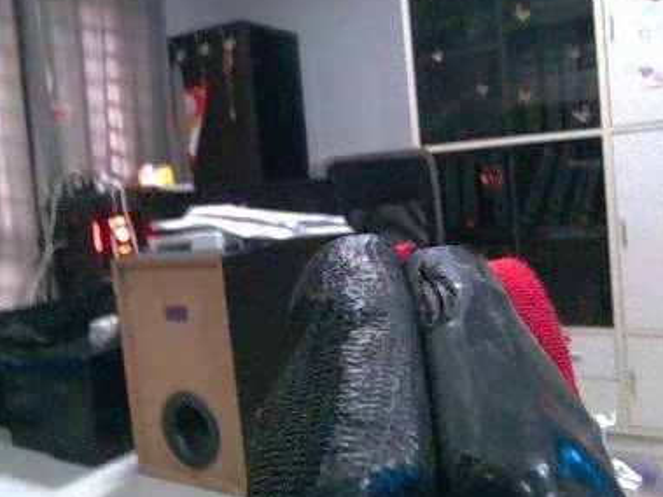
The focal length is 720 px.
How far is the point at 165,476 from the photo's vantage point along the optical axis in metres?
1.114

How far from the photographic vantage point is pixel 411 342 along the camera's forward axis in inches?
2.85

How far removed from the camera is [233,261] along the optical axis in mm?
1014

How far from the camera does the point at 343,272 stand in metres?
0.081

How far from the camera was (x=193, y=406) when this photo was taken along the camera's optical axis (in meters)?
1.075

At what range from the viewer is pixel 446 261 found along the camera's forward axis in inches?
3.29

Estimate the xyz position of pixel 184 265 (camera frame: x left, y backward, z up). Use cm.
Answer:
(21.2, -103.5, -2.3)

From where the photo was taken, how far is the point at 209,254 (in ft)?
3.325

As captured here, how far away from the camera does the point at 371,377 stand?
0.066 metres

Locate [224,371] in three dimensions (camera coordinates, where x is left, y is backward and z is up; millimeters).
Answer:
(151, -1026, -175)

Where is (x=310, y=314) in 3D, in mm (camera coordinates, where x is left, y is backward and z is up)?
(2, -76, -7)

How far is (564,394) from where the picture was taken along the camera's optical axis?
0.224 feet
